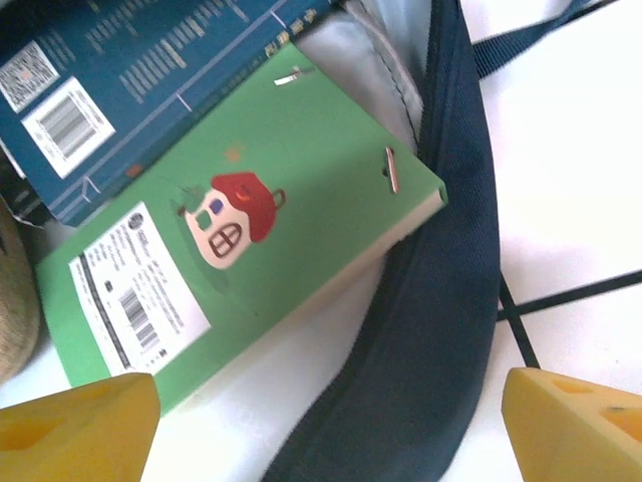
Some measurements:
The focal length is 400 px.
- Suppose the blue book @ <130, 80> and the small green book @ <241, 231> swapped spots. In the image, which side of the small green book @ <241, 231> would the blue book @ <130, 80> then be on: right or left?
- right
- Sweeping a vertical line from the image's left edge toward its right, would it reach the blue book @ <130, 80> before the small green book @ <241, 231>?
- yes
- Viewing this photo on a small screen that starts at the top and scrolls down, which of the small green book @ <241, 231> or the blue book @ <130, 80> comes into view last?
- the small green book
